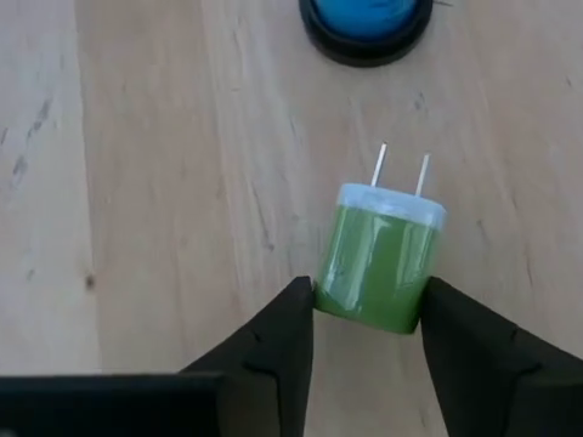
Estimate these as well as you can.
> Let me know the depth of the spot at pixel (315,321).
Along the camera's viewing axis, the spot at pixel (315,321) is 12.2 centimeters out.
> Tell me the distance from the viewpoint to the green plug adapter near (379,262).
From where the picture was taken, the green plug adapter near (379,262) is about 9.3 centimeters away.
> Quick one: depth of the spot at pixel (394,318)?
From the lens, the spot at pixel (394,318) is about 9.3 centimeters away.
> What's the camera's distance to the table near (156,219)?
From the lens, the table near (156,219) is about 13.5 centimeters away.
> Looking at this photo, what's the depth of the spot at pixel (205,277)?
The camera is separated from the spot at pixel (205,277) by 12.9 centimeters.
